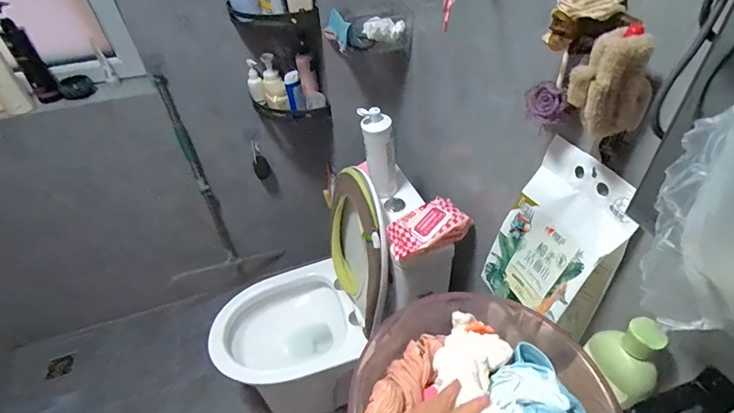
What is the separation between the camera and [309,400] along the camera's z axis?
1337 millimetres

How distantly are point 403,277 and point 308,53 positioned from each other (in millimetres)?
714

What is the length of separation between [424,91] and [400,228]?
449mm

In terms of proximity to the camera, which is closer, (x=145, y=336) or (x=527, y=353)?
(x=527, y=353)

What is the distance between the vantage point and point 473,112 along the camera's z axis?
1.065 meters

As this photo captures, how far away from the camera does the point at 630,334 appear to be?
49.2 centimetres

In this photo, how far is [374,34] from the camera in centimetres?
101.0

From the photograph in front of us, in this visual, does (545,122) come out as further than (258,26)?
No

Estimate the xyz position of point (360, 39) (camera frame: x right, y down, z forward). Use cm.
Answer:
(-1.8, -43.5, 102.3)

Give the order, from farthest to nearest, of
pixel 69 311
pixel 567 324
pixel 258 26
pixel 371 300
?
pixel 69 311
pixel 258 26
pixel 371 300
pixel 567 324

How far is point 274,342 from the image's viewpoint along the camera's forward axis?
133.9cm

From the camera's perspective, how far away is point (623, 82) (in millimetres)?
425

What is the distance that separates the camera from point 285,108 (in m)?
1.183

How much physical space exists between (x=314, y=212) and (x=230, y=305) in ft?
2.311

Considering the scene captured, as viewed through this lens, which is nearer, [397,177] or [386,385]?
[386,385]

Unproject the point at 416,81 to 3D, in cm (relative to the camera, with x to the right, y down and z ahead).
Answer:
(14.2, -35.8, 112.1)

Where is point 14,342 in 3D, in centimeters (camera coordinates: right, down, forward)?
(-128.2, 49.4, 142.4)

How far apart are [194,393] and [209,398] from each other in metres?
0.065

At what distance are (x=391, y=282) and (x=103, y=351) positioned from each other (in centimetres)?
131.0

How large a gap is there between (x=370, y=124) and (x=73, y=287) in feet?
4.449

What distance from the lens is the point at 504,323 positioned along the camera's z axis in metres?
0.766

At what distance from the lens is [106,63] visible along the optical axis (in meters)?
1.369

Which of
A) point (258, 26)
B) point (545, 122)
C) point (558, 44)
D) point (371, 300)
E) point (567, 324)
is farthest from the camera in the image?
point (258, 26)
